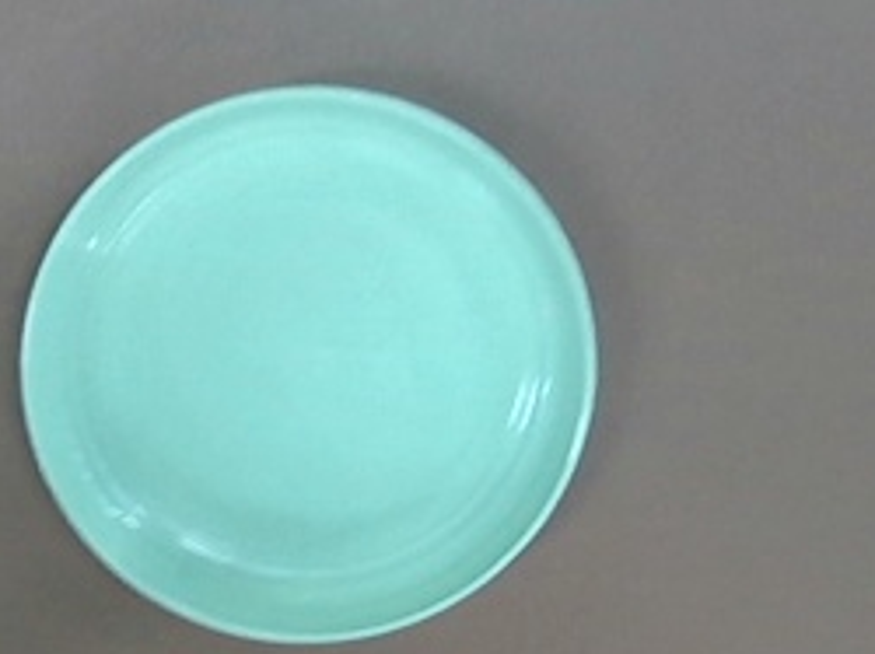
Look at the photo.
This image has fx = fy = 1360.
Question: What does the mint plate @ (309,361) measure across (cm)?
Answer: Looks like 19.8 cm.

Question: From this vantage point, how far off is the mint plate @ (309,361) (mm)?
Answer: That's 489 mm.

